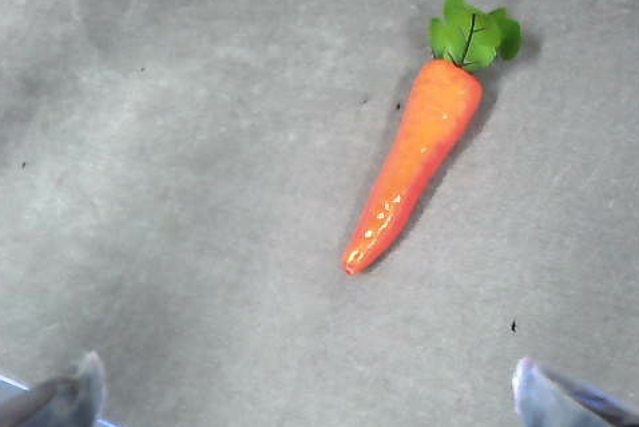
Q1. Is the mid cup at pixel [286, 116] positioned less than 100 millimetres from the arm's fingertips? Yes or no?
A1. No mid cup in view, so I can't say.

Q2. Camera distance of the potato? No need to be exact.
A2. I don't see the potato anywhere in the frame.

Q3. Where in the image do you see a carrot, and how far from the camera (in mm)?
A3. [413, 162], 354 millimetres

